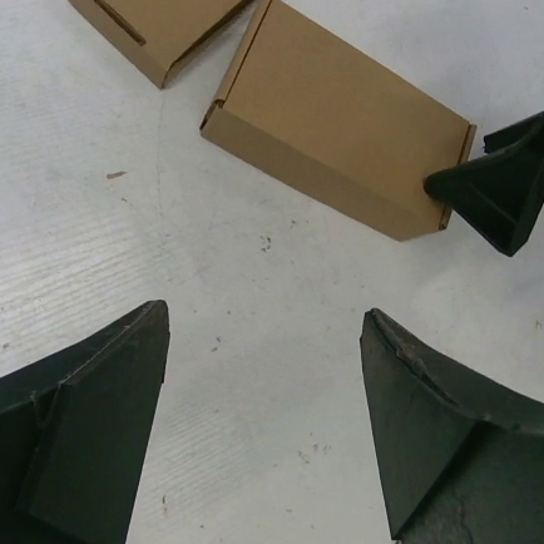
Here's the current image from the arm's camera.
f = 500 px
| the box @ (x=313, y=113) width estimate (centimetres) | 10.5 |
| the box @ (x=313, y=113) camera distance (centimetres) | 32.7 |
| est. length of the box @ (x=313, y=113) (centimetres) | 15.6 |
